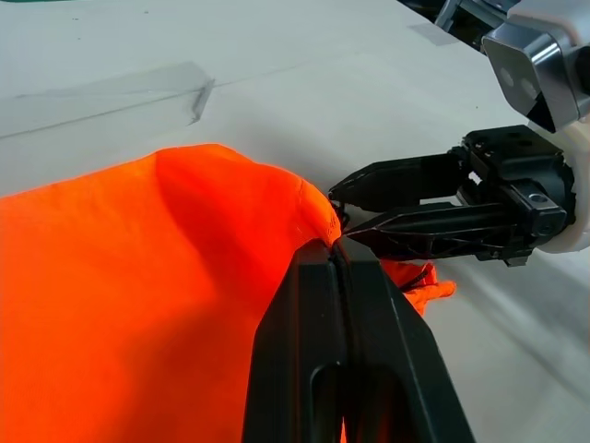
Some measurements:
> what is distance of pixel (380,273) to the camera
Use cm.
The depth is 7.4 cm.
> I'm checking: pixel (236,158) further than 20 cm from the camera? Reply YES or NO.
NO
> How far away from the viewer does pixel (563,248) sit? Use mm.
Around 163 mm.
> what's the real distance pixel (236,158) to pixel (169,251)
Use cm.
About 4.3 cm, straight-line.
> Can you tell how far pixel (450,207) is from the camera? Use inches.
I'd say 6.0 in.
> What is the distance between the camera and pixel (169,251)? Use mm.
I'd estimate 137 mm.
